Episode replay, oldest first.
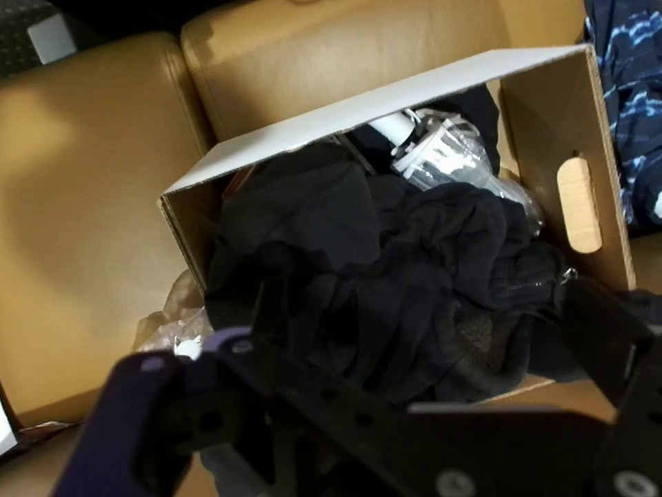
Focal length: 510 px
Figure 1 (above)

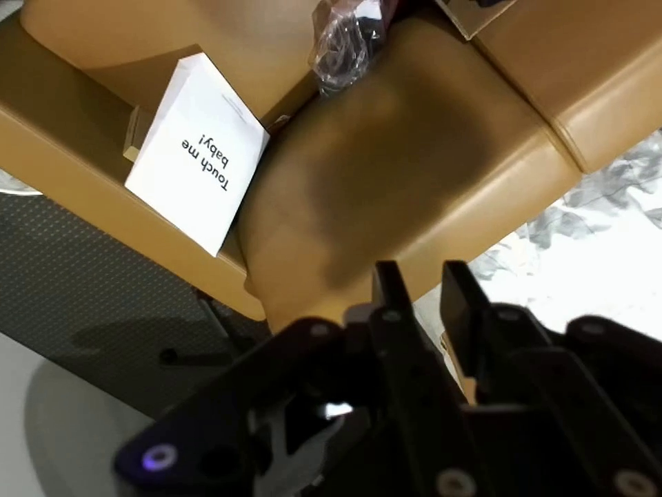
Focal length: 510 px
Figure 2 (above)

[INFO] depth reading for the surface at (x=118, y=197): 869 mm.
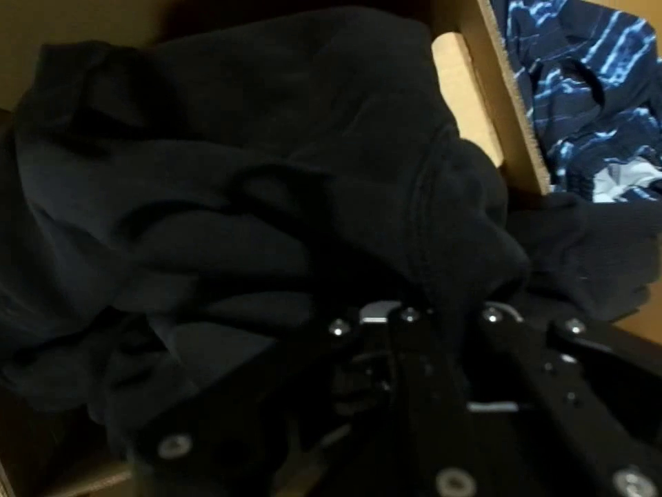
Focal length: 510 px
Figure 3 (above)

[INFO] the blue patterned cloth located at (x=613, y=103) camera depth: 612 mm.
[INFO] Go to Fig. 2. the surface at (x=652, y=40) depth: 673 mm.
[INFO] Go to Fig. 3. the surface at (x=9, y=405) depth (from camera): 336 mm.
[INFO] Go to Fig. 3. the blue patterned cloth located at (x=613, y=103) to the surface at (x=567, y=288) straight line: 403 mm.
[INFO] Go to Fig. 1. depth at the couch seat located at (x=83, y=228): 697 mm.
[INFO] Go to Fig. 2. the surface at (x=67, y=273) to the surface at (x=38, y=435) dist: 571 mm.
